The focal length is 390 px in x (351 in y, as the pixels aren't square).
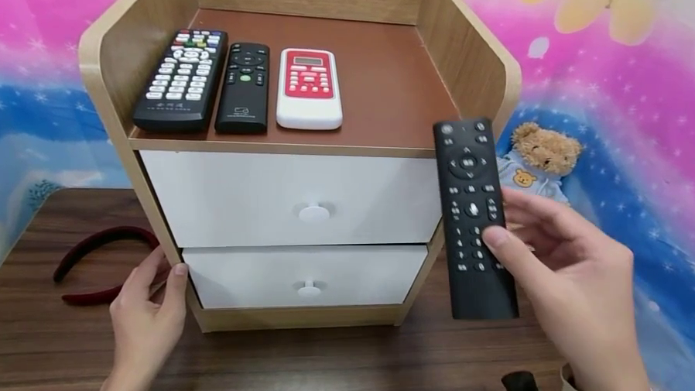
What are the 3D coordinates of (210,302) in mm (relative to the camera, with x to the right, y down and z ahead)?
(-176, 152, 504)

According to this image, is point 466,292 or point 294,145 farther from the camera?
point 294,145

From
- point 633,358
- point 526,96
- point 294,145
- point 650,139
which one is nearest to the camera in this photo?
point 633,358

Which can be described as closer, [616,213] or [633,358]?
[633,358]

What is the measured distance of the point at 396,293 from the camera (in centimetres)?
52.8

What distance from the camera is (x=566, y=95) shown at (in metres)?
0.743

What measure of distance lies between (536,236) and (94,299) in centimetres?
61.0

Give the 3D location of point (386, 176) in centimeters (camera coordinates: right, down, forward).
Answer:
(3.7, -2.0, 36.1)

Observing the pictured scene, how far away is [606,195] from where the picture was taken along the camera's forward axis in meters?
0.683

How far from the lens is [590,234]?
0.243 meters

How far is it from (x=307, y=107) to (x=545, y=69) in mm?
569

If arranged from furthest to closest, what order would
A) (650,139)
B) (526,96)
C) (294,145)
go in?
(526,96) → (650,139) → (294,145)

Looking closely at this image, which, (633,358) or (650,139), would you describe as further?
(650,139)

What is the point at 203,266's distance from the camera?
17.52 inches

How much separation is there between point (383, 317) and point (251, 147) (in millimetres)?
402

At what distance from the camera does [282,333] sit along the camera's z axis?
1.943 ft

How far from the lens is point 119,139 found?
0.283m

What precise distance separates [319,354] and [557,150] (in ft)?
1.949

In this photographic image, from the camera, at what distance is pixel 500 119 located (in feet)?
0.988

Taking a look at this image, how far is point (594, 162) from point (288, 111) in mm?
663

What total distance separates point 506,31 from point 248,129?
1.740ft

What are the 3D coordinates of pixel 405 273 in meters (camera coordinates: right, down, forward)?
(0.075, 0.112, 0.500)

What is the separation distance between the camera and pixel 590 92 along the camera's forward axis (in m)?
0.714
